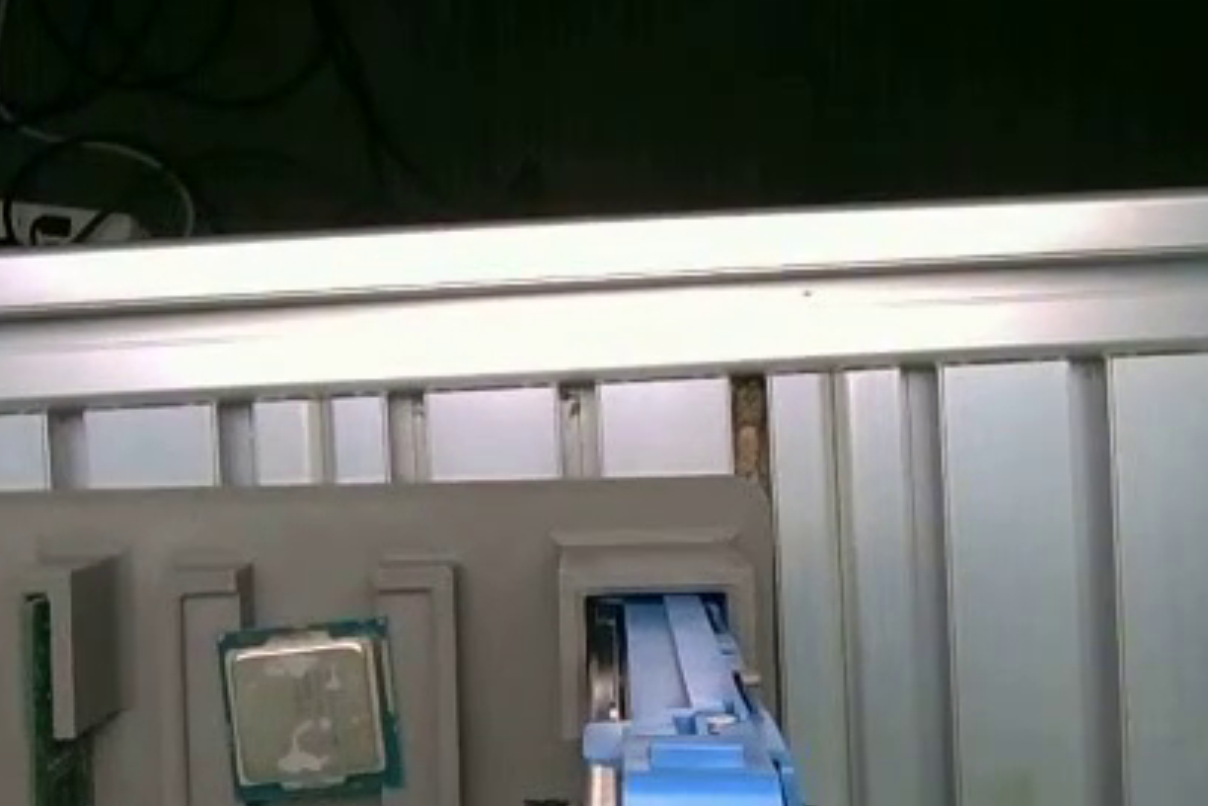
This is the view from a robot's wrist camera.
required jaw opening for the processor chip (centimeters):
3.4
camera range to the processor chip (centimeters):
25.4
